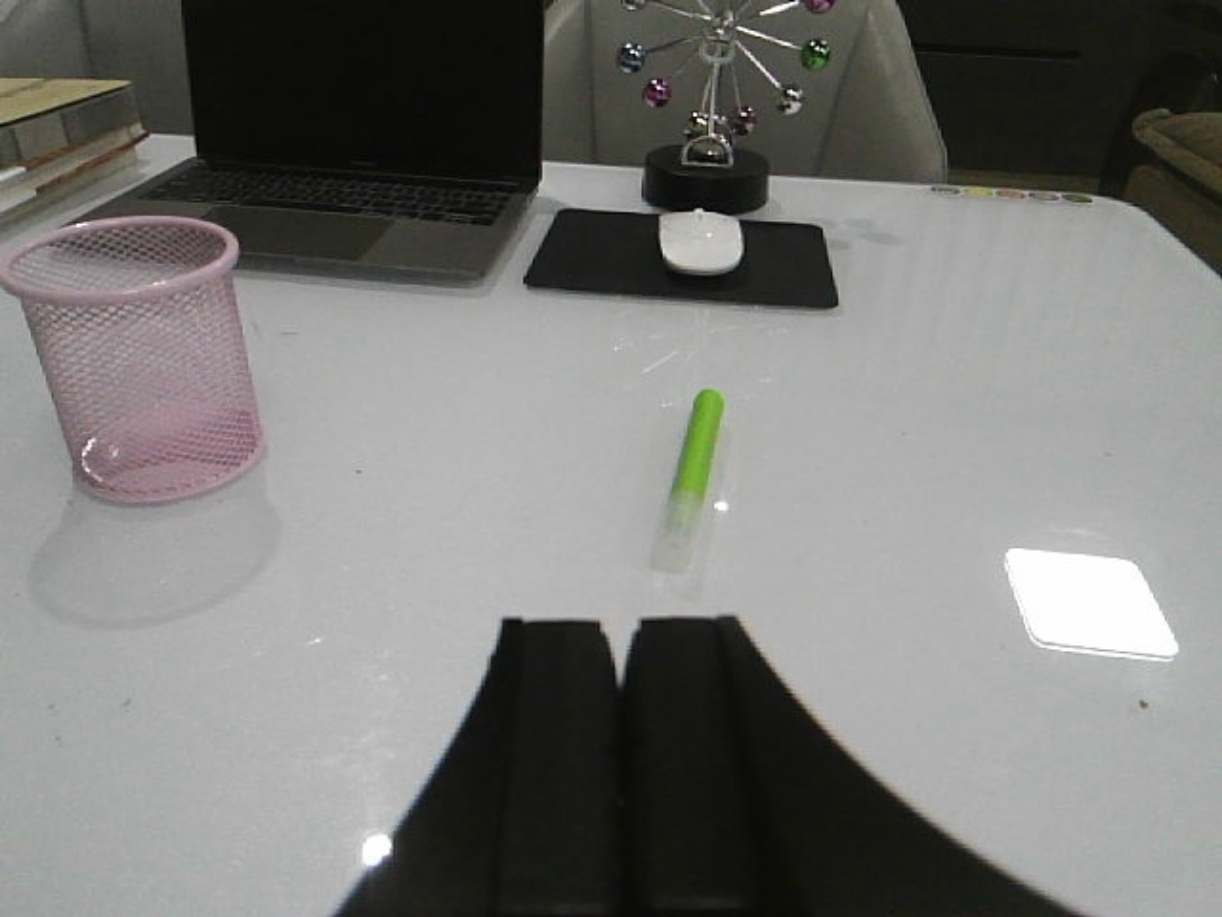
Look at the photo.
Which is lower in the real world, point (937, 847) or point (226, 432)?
Point (226, 432).
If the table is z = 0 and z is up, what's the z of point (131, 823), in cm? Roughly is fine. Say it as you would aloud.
Zero centimetres.
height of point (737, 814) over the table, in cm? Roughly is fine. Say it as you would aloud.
Seventeen centimetres.
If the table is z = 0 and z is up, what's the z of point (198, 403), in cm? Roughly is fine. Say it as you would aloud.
Four centimetres.
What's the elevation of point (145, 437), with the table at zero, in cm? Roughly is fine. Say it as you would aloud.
Three centimetres.
